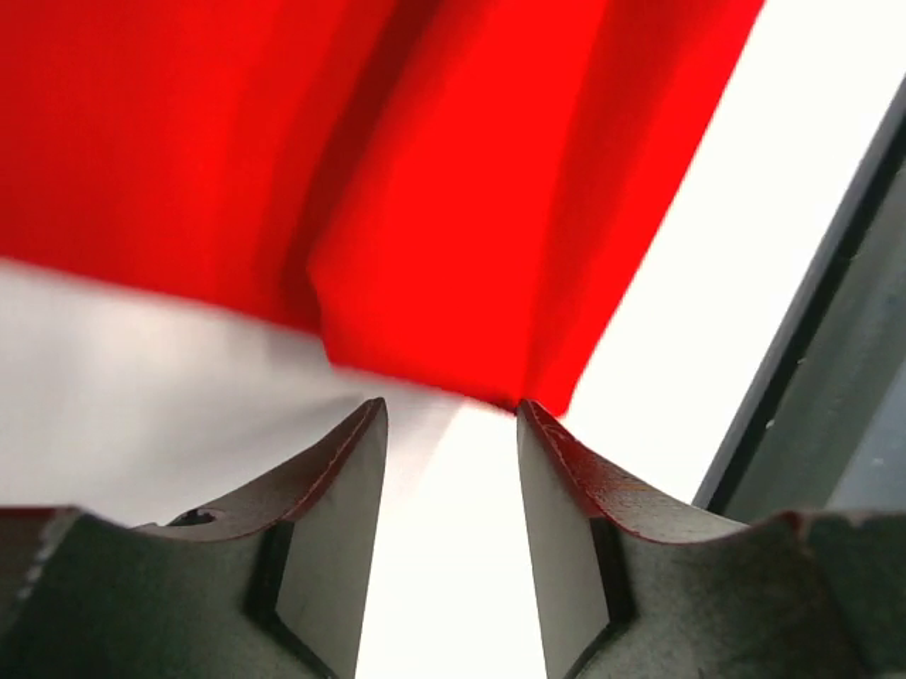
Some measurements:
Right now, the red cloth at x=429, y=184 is 60 mm from the gripper tips.
